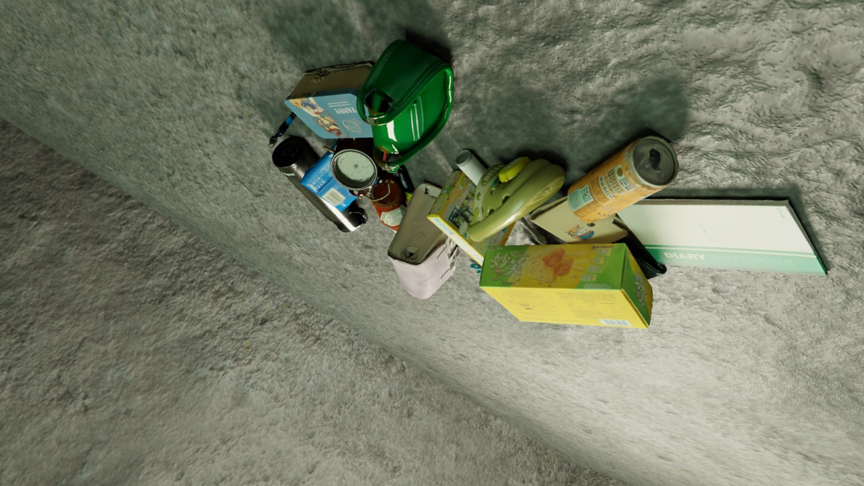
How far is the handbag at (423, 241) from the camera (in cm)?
106.8
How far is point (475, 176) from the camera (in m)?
0.901
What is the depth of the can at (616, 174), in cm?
69.4
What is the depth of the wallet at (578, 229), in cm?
81.9
